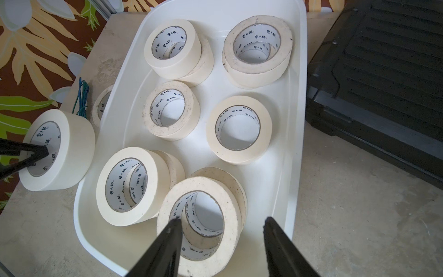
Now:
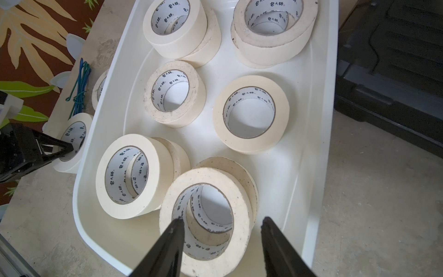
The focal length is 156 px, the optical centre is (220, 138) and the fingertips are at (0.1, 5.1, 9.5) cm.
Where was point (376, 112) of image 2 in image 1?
[342, 128]
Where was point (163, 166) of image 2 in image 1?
[160, 176]
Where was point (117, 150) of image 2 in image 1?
[117, 161]
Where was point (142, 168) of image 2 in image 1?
[139, 179]
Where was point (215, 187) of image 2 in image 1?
[208, 193]
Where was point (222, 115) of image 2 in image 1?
[215, 130]
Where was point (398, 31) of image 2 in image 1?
[353, 65]
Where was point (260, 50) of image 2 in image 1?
[246, 75]
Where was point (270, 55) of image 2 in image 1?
[255, 79]
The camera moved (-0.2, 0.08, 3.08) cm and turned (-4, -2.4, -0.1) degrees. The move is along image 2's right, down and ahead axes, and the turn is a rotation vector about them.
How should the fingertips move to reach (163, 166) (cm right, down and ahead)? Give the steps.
Same point in image 1: (160, 176)
Lens distortion: small
With the camera's turn undone = (160, 176) rotated by (4, 2.4, 0.1) degrees = (168, 164)
Shift in x = 168 - 163 = 5 px, too small to triangulate
Depth by eye: about 22.6 cm
Right of the camera: about -8.3 cm
Down from the camera: about 3.9 cm
Offset = (right, down, depth) - fingertips = (-8.3, 3.9, 22.6) - (0.1, 5.1, 9.5) = (-8.4, -1.2, 13.1) cm
Would closing now pinch that exact spot? no
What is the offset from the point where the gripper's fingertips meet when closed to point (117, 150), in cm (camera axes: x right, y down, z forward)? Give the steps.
Same point in image 1: (117, 161)
Lens distortion: small
With the camera's turn undone = (117, 161) rotated by (4, 2.4, 0.1) degrees = (127, 149)
Shift in x = 127 - 117 = 10 px
Pixels from centre = 127 - 220 = -93 px
Depth = (focal length * move right - pixels from centre * move ahead) / shift = (156 * (-0.2) - (-93) * 3.08) / 10 = (-31.2 - (-286.44)) / 10 = 255.24 / 10 = 25.5 cm
Right of the camera: about -16.9 cm
Down from the camera: about 1.8 cm
Offset = (right, down, depth) - fingertips = (-16.9, 1.8, 25.5) - (0.1, 5.1, 9.5) = (-17.0, -3.3, 16.0) cm
Would closing now pinch that exact spot? no
